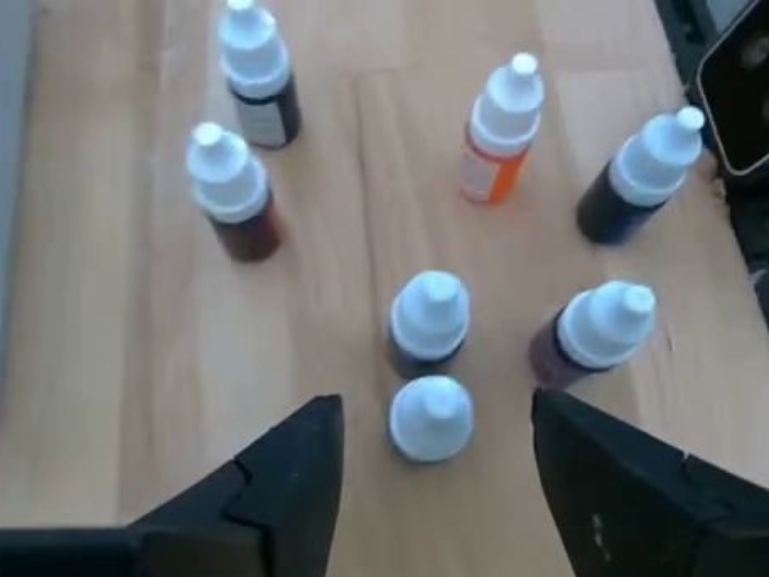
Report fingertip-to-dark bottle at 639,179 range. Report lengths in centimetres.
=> 7.8 cm.
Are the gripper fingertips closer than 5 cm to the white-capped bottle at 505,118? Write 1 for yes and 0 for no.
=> 0
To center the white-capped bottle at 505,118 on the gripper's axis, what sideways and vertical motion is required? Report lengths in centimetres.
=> Right 2.0 cm; up 5.4 cm.
